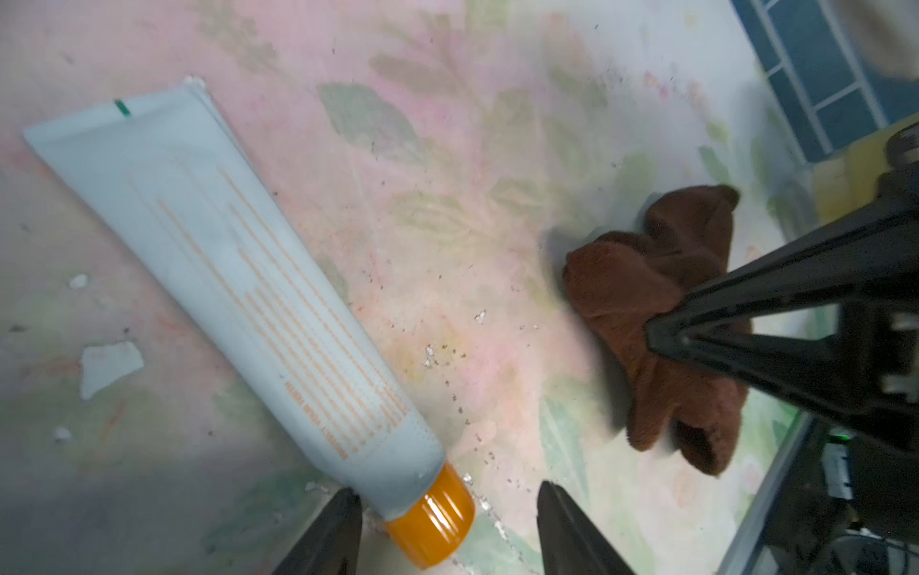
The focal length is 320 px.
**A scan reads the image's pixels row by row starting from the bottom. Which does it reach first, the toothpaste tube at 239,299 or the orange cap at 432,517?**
the orange cap

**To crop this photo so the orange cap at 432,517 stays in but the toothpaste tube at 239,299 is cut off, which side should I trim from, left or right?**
left

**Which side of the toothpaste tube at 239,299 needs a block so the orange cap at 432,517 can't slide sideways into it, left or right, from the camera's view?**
right

